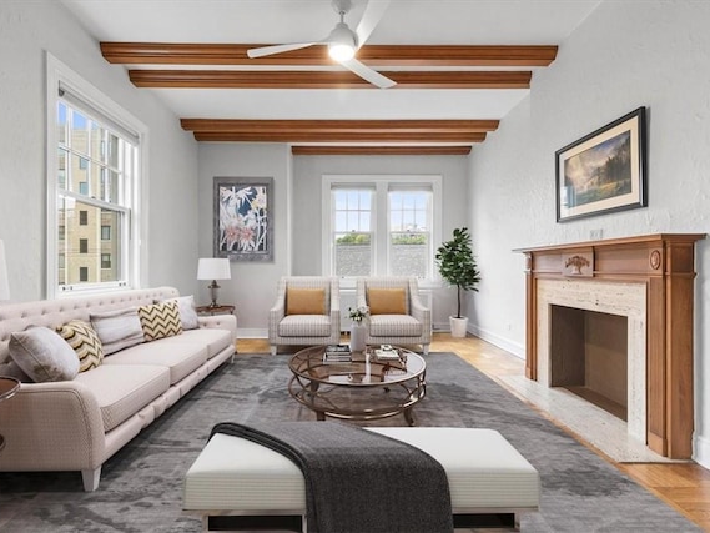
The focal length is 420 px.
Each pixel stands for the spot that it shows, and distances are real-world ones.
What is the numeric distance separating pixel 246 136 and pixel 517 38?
12.2 ft

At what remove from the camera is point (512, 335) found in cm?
514

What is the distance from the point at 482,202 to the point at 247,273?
3.59 meters

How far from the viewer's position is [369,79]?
3.43 meters

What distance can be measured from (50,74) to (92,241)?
1.42 m

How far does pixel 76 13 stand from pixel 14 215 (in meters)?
1.74

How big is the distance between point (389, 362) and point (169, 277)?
127 inches

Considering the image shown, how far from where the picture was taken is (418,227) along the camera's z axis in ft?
22.7

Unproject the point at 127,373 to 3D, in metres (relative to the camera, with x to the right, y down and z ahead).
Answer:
(-1.38, 0.65, 2.49)

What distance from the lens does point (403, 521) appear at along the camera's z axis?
4.61 ft

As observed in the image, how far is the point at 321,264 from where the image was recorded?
679 cm

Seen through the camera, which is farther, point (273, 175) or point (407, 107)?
point (273, 175)

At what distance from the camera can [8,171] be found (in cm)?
250

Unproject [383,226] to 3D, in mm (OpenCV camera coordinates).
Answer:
(460, -649, 6841)

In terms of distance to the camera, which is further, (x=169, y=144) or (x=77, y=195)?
(x=169, y=144)

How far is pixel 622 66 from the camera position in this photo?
2.96m

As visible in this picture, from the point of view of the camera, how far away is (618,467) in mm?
2315

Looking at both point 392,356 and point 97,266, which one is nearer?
point 392,356

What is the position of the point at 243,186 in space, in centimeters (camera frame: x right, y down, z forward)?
(-164, -117, 611)

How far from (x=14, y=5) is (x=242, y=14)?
146cm

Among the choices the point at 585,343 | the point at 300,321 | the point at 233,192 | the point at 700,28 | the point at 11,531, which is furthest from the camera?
the point at 233,192

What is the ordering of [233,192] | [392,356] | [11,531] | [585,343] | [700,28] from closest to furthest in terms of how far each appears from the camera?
[11,531] < [700,28] < [392,356] < [585,343] < [233,192]

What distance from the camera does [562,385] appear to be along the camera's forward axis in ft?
12.3
